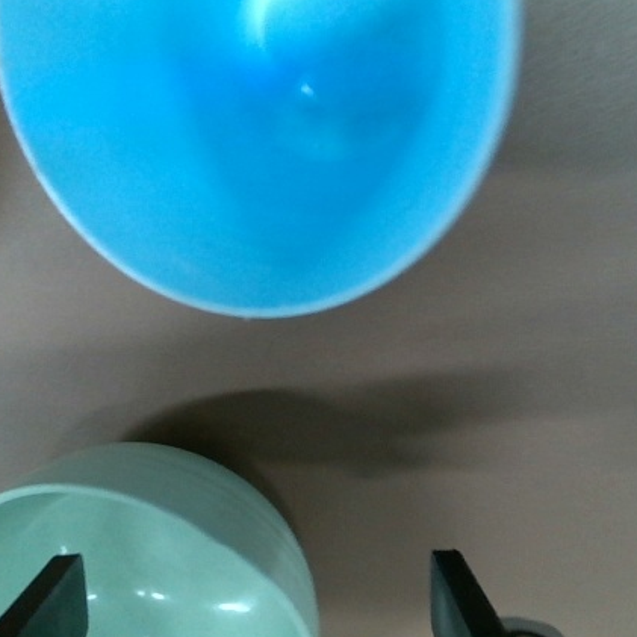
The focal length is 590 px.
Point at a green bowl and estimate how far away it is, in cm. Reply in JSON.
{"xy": [198, 578], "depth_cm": 25.3}
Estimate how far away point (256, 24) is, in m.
0.15
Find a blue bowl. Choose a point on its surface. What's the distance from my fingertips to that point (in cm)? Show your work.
Where the fingertips would meet: pixel (260, 559), depth ~ 16.4 cm
Blue bowl: pixel (259, 146), depth ~ 15.9 cm
Forward = object depth - fingertip depth = 15.9 - 16.4 = -0.5 cm
Right of the fingertips ~ 0.0 cm
Down from the fingertips ~ -11.4 cm
Total distance = sqrt(forward**2 + right**2 + down**2) = sqrt((-0.5)**2 + 0.0**2 + (-11.4)**2) = 11.4 cm
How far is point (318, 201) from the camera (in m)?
0.15
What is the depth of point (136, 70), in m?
0.13
